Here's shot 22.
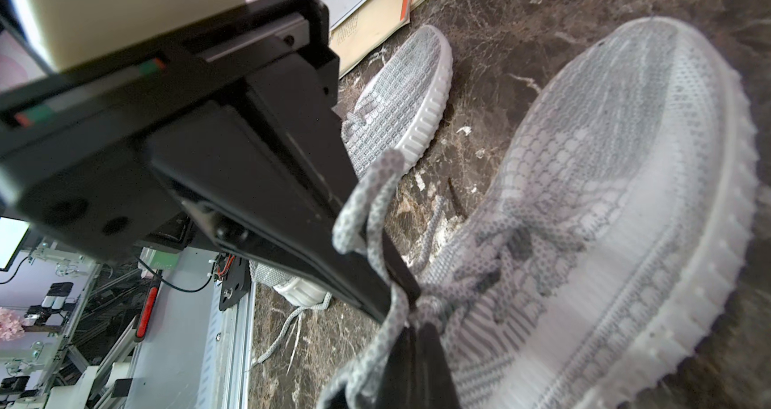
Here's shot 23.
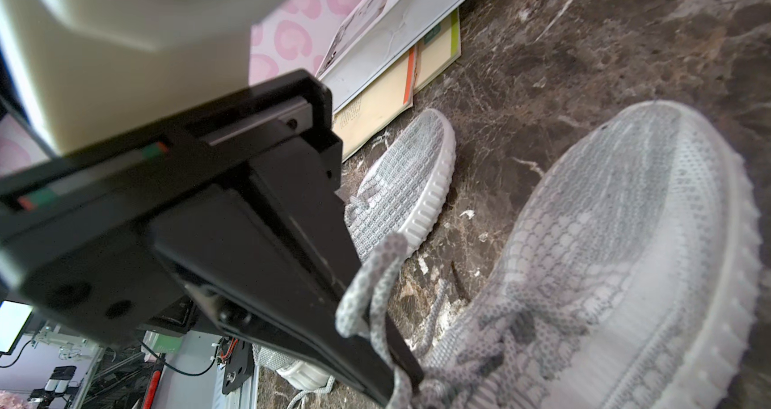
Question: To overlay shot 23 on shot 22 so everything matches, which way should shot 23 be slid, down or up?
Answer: Up

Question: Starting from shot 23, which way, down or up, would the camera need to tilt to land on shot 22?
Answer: Down

